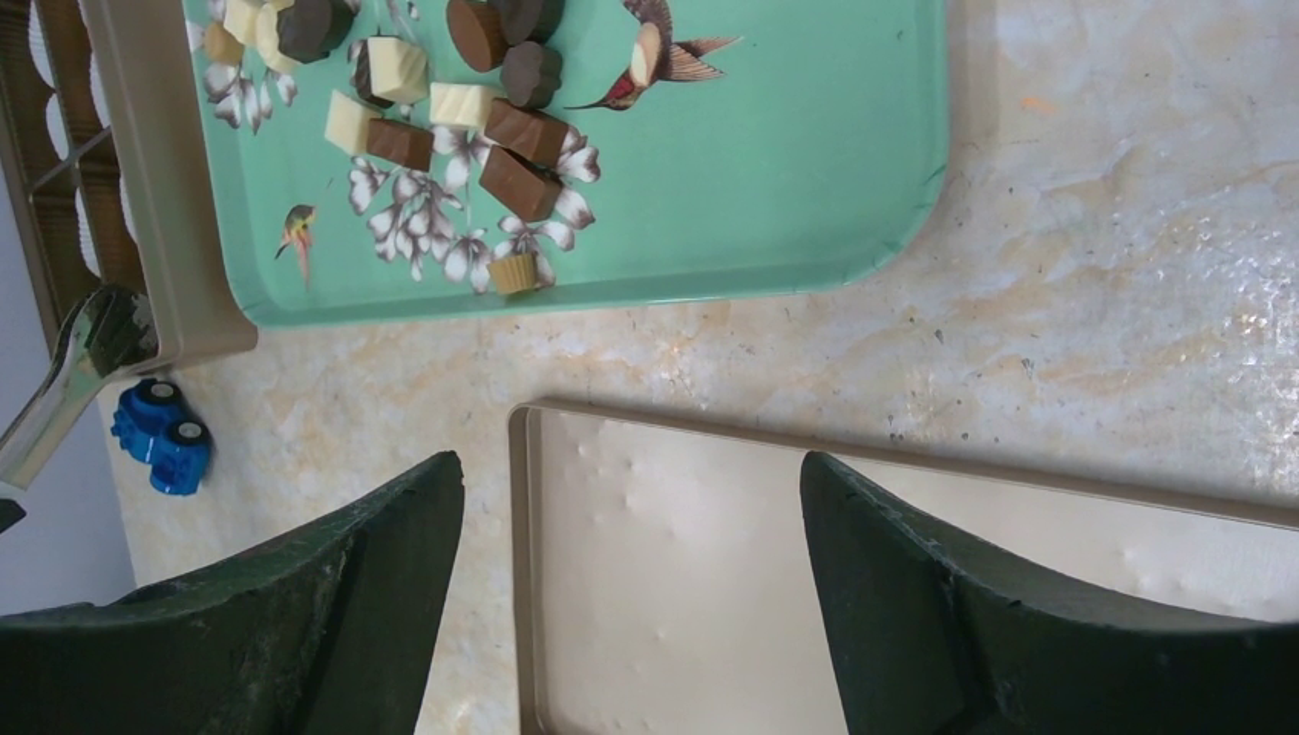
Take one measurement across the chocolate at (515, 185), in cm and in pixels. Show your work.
Real size ≈ 3.8 cm
Edges: (484, 167), (553, 207)
Apparent size = √((553 − 484)² + (207 − 167)²) = 80 px
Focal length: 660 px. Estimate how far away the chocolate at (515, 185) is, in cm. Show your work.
Distance from the camera = focal length × real size ÷ apparent size = 660 × 3.8 ÷ 80 = 31.4 cm
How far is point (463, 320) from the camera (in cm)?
35.9
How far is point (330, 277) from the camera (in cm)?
40.8
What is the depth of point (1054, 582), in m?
0.079
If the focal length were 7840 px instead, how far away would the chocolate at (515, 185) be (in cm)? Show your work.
Distance from the camera = focal length × real size ÷ apparent size = 7840 × 3.8 ÷ 80 = 372.4 cm
